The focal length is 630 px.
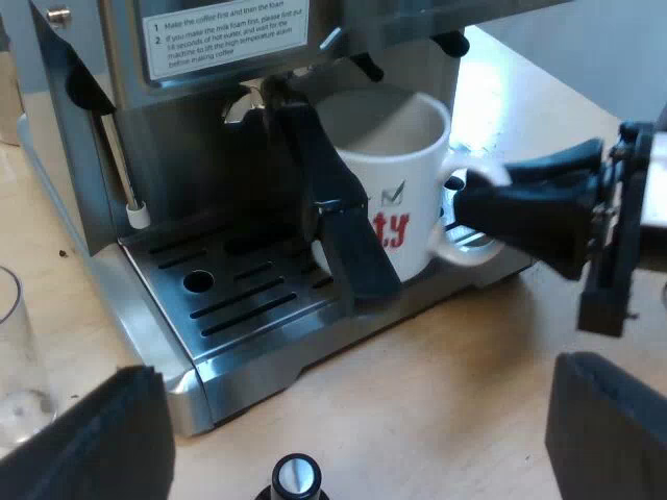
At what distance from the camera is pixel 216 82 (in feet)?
0.831

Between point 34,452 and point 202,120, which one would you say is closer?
point 34,452

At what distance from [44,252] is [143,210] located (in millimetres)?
136

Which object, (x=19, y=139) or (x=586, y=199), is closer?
(x=586, y=199)

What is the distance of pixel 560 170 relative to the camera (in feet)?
1.078

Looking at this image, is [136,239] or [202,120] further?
[136,239]

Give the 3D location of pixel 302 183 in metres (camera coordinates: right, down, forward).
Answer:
(-0.017, -0.035, 0.267)

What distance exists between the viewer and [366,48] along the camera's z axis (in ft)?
0.943

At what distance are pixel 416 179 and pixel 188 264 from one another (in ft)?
0.551

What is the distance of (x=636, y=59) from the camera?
1.398 metres

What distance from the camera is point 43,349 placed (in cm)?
42.3

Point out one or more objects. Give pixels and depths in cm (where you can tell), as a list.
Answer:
- metal holder [250, 99]: 34.7 cm
- worktop [438, 396]: 43.0 cm
- thin steam wand [117, 156]: 36.4 cm
- measuring glass [16, 354]
- black knob [297, 477]: 31.0 cm

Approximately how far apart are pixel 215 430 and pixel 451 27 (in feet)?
0.885

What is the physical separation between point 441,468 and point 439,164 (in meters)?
0.189

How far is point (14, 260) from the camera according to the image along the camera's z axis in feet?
1.549

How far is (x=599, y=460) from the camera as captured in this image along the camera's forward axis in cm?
10.0

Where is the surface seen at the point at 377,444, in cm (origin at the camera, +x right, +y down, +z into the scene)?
(2.3, 11.3, 40.1)

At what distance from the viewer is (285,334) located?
386 millimetres
